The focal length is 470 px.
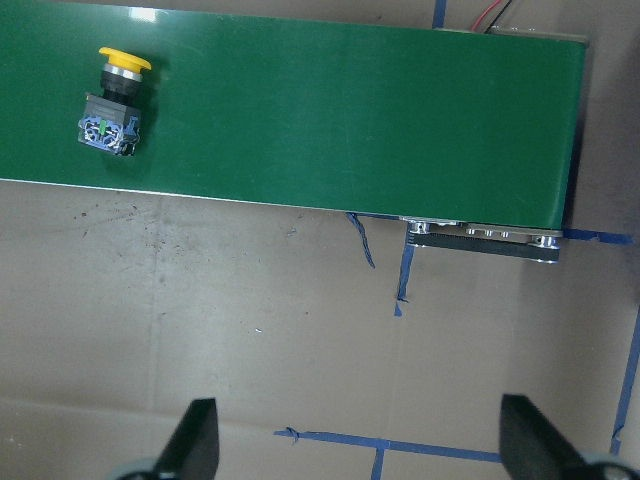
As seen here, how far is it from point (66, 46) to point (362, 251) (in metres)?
0.316

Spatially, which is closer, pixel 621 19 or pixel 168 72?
pixel 168 72

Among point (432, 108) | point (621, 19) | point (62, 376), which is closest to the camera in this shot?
point (432, 108)

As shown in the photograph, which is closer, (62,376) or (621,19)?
(621,19)

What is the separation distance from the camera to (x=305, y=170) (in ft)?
1.265

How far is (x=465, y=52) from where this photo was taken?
0.370 metres

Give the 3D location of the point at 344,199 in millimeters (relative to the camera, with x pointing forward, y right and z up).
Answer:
(387, 19, 34)

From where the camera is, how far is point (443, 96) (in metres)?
0.375

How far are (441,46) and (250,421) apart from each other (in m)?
0.403

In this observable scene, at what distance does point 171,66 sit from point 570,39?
0.321m

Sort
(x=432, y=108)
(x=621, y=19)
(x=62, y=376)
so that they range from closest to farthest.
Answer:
1. (x=432, y=108)
2. (x=621, y=19)
3. (x=62, y=376)

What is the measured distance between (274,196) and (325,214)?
0.085m

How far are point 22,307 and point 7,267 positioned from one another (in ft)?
0.146

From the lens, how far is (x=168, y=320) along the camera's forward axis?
481mm

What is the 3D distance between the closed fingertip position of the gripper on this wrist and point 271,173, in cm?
25.9

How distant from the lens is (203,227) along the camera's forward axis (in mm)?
468

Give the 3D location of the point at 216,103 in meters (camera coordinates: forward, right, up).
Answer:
(0.383, -0.087, 0.113)

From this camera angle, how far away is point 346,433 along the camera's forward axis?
0.486 metres

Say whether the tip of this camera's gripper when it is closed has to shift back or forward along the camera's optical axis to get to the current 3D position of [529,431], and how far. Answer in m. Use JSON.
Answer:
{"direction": "back", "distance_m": 0.036}

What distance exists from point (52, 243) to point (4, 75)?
16.7 cm

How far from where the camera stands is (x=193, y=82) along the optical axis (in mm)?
383

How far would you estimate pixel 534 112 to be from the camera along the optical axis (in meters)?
0.374

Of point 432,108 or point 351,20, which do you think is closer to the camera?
point 432,108

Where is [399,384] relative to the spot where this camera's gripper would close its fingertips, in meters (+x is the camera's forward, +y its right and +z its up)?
(0.318, 0.068, -0.091)

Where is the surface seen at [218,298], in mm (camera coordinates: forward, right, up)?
(476, -106, -60)

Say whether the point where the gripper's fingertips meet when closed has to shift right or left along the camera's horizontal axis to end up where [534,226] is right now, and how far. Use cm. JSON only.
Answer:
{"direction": "right", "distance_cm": 16.3}

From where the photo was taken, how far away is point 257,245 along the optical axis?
46.8 cm
